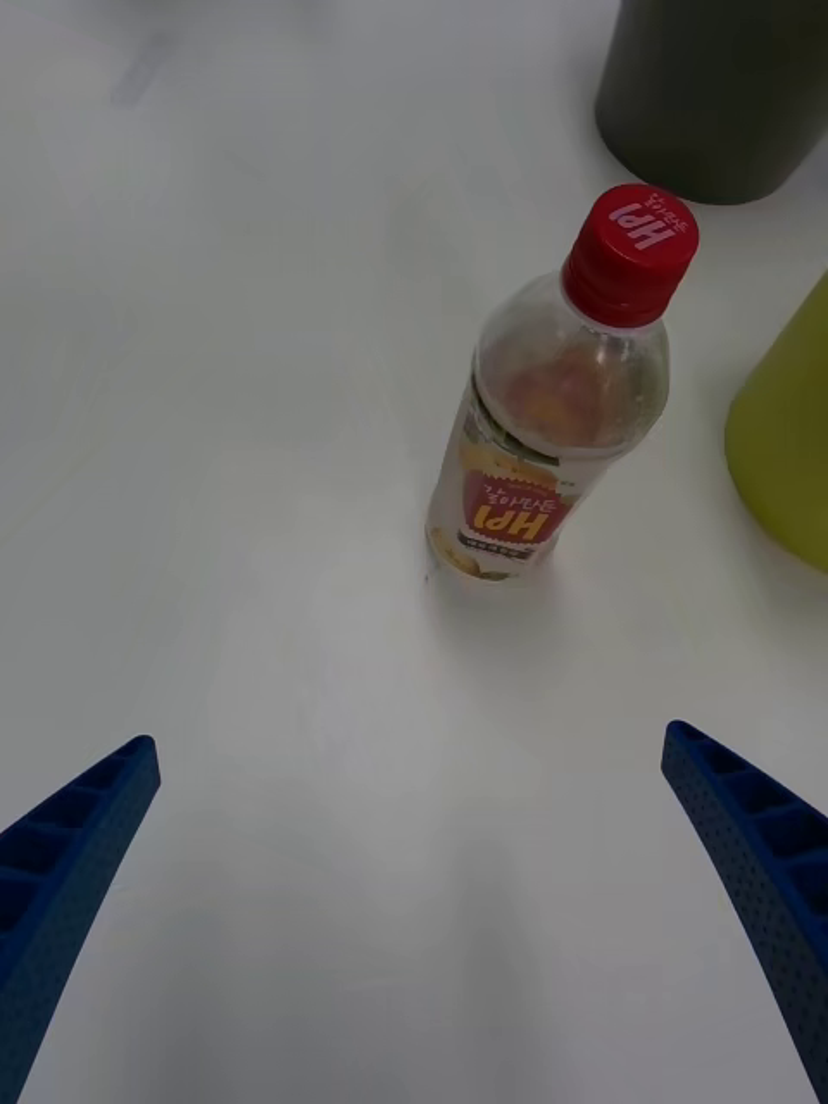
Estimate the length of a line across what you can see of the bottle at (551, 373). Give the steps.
True span ≈ 6.3 cm
Opposite edges: (487, 321), (636, 442)
Span in the image = √((636 - 487)² + (442 - 321)²) = 192 px
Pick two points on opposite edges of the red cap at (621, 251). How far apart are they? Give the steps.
True span ≈ 2.8 cm
Opposite edges: (580, 231), (679, 280)
Span in the image = √((679 - 580)² + (280 - 231)²) = 110 px
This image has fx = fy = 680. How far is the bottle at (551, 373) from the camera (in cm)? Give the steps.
Distance = focal length · true span / span in the image = 680 · 6.3 / 192 = 22.3 cm
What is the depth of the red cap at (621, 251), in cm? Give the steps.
Distance = focal length · true span / span in the image = 680 · 2.8 / 110 = 17.3 cm
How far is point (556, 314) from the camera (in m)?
0.20
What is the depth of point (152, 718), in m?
0.31
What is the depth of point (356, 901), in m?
0.30
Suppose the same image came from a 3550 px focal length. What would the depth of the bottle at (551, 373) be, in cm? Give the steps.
Distance = focal length · true span / span in the image = 3550 · 6.3 / 192 = 116.5 cm
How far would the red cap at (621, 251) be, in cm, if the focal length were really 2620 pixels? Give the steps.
Distance = focal length · true span / span in the image = 2620 · 2.8 / 110 = 66.7 cm
